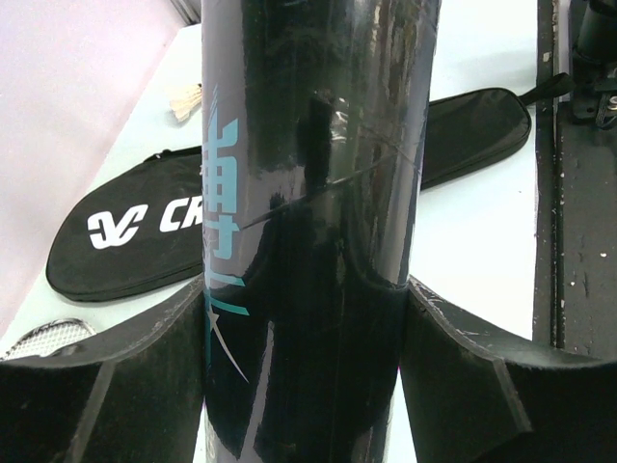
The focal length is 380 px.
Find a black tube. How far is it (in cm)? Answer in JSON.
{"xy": [315, 84], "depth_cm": 8.8}
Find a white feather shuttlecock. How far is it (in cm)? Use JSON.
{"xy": [185, 98], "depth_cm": 65.8}
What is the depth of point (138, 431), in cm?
7.9
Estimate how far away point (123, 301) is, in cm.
51.2
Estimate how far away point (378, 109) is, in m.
0.092
